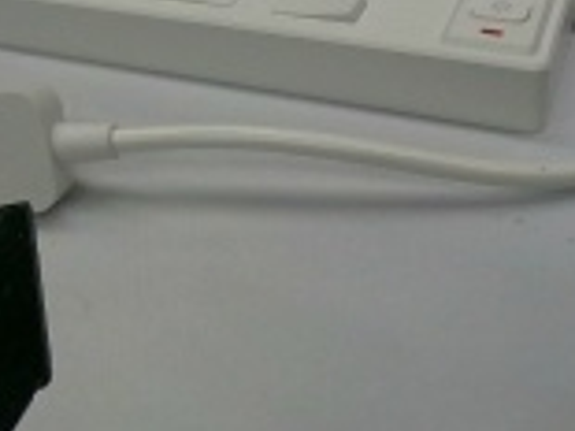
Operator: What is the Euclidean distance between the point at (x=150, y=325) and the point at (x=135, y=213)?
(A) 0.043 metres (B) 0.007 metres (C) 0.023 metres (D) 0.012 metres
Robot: (A)
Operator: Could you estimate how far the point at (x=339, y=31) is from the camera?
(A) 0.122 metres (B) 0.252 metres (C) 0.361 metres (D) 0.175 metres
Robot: (B)
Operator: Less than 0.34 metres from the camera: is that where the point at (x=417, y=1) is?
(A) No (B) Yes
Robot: (B)
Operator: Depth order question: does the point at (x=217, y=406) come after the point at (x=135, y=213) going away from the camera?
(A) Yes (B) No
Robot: (B)
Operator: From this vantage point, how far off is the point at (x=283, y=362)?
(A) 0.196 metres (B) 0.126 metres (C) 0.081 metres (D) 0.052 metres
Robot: (A)
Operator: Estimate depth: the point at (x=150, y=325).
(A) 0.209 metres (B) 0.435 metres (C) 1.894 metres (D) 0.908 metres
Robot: (A)
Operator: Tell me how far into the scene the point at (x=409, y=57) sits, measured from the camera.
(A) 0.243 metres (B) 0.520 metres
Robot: (A)
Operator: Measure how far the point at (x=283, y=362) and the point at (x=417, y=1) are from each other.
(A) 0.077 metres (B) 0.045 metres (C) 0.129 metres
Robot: (C)
